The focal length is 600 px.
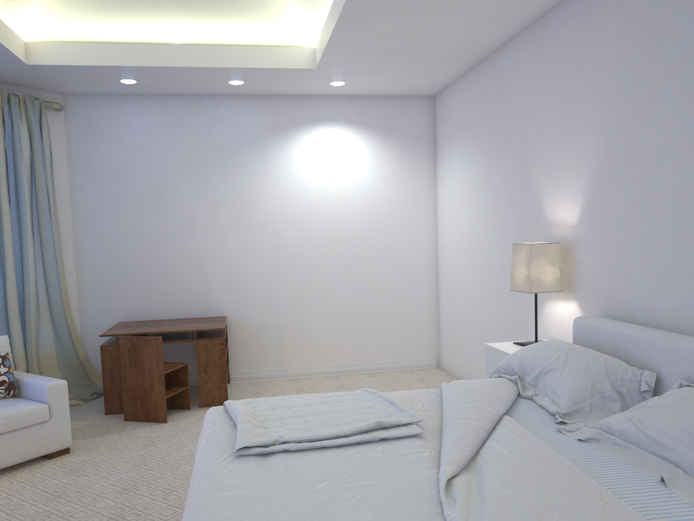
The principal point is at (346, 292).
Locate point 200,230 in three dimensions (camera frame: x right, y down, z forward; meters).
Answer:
(-1.27, -0.53, 5.20)

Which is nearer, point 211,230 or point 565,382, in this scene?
point 565,382

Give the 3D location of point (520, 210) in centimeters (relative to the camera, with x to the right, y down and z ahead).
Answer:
(113, -53, 391)

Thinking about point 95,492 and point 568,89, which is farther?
point 568,89

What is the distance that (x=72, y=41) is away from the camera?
14.0 feet

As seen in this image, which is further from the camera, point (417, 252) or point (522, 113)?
point (417, 252)

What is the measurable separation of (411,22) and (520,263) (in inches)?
61.5

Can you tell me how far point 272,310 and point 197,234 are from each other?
3.04 feet

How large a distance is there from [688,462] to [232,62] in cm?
383

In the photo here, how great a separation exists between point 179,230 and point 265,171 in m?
0.90

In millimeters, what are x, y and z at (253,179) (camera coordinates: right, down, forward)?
(-814, -989, 5244)

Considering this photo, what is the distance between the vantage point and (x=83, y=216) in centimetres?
503

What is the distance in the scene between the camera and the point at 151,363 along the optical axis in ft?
13.7

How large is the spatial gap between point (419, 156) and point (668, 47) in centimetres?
306

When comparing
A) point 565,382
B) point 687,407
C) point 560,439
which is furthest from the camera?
point 565,382

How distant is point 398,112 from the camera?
213 inches

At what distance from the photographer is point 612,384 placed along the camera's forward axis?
2446 mm

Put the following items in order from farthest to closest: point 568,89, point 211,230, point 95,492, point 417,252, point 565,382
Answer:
point 417,252 → point 211,230 → point 568,89 → point 95,492 → point 565,382

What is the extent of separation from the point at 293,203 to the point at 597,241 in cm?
290

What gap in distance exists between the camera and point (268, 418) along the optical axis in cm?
236

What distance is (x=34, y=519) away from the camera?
2779 millimetres

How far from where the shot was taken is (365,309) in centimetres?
552

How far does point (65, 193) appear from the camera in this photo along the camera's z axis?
4962 millimetres
